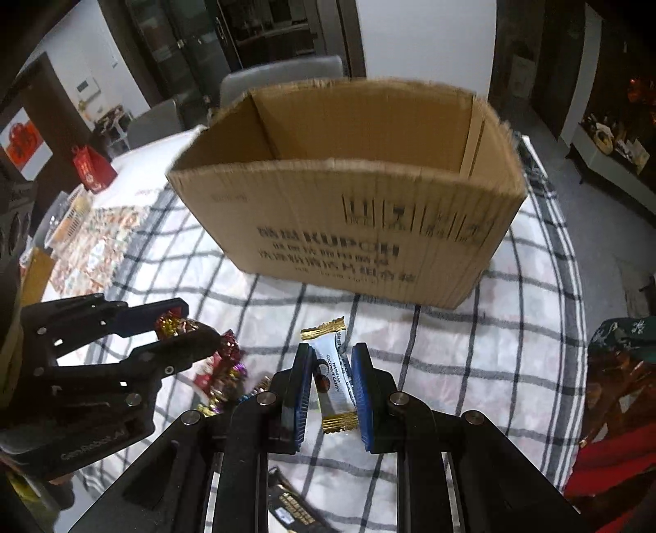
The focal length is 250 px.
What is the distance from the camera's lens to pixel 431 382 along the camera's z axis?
198mm

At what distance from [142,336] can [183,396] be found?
11.5 cm

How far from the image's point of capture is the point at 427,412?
7.0 cm

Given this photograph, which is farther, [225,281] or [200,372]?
[225,281]

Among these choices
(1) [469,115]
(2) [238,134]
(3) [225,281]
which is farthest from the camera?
(3) [225,281]

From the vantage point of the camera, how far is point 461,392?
0.188 meters

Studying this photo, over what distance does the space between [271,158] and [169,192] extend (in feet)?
0.914

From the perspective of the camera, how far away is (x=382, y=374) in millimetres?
97

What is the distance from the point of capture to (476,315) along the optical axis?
216mm

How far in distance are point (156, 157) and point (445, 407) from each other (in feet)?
2.757

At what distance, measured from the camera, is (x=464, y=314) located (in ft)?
0.719

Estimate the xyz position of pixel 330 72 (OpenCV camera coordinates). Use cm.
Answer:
(-0.4, -46.3, 41.5)

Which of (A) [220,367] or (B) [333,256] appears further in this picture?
(A) [220,367]

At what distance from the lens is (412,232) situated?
5.35 inches

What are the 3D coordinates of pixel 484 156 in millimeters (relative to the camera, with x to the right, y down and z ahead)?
(120, -100, 155)

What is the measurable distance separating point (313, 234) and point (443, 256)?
86 mm

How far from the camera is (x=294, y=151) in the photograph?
272mm

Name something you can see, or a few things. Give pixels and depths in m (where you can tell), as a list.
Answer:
- small red bag (92, 170)
- white coconut candy (333, 379): 0.118 m
